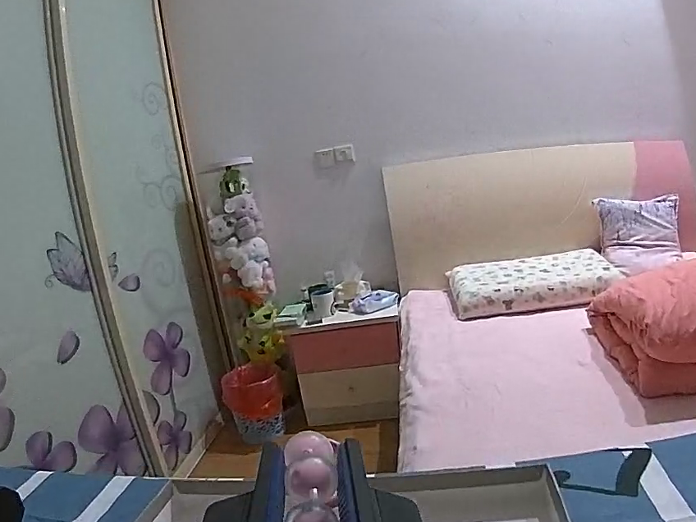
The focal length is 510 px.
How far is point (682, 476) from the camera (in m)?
0.33
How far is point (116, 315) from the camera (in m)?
1.60
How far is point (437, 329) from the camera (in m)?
1.71
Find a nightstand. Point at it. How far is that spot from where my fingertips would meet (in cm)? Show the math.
Where the fingertips would meet: pixel (315, 469), depth: about 12.9 cm
Nightstand: pixel (345, 357), depth: about 203.7 cm
Forward = object depth - fingertip depth = 203.7 - 12.9 = 190.8 cm
Right of the fingertips: about 14.0 cm
Down from the fingertips: about 7.7 cm
Distance = sqrt(forward^2 + right^2 + down^2) = sqrt(190.8^2 + 14.0^2 + 7.7^2) = 191.5 cm
